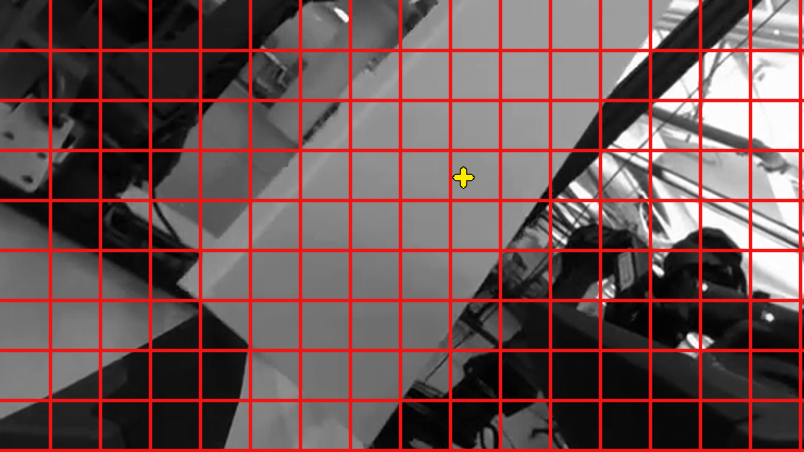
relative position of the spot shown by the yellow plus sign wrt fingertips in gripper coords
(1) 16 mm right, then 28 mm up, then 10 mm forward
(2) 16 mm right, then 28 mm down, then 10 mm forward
(1)
